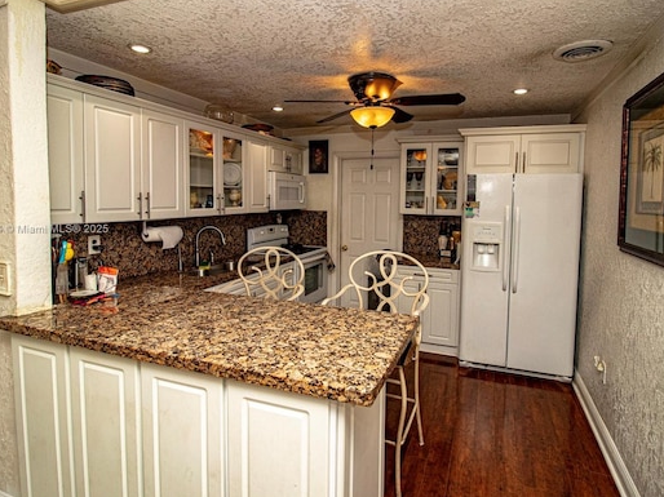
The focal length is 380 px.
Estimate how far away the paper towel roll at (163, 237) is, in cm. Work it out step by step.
Opposite edges: (141, 237), (184, 235)
Physical size: about 32.6 cm
Size in the image = sqrt((184 - 141)^2 + (237 - 235)^2) = 43 px
Depth = focal length * physical size / size in the image = 380 * 32.6 / 43 = 288.1 cm
